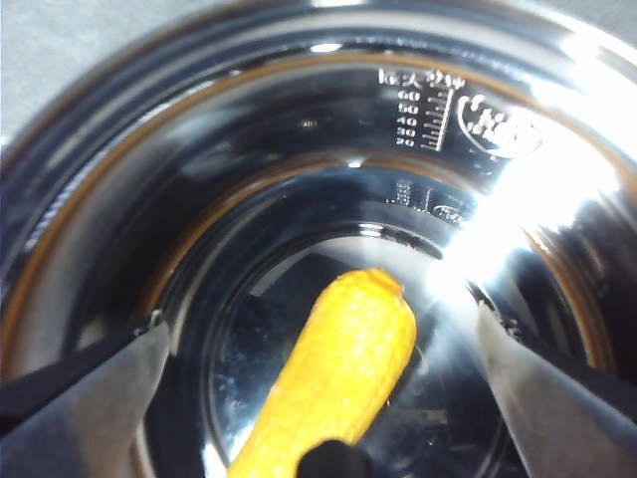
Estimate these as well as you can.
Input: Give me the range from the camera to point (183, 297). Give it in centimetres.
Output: 19.7
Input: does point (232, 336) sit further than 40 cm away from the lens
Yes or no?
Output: No
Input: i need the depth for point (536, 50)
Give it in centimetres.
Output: 12.0
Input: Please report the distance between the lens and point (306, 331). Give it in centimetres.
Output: 16.2
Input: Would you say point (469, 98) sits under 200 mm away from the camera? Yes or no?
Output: Yes
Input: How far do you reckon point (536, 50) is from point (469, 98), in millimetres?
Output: 22
